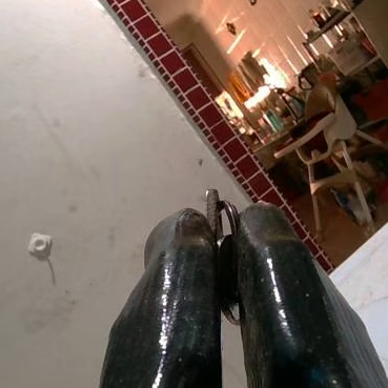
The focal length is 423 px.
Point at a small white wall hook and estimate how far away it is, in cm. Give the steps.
Location: (39, 244)
Edge pixels: (37, 259), (43, 234)
Span in the image = sqrt((43 - 37)**2 + (259 - 234)**2) = 26 px
True span ~ 5.5 cm
Distance = focal length * true span / span in the image = 423 * 5.5 / 26 = 89.5 cm
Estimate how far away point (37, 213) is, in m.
0.893
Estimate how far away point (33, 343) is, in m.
0.878
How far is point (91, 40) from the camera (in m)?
0.934
